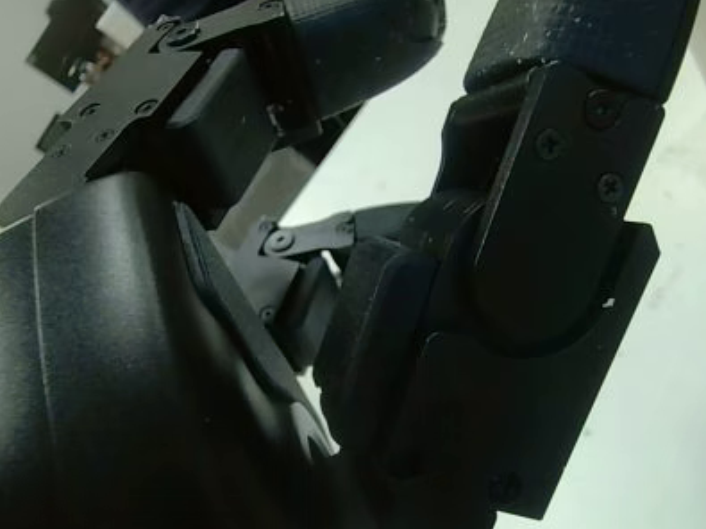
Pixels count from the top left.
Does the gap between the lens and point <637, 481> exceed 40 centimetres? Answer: no
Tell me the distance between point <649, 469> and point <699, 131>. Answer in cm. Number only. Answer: 17.6
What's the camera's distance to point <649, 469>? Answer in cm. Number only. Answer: 20.9
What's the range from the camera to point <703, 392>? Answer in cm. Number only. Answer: 21.2
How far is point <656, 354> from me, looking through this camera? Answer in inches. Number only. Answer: 9.2
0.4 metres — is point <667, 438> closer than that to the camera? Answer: yes
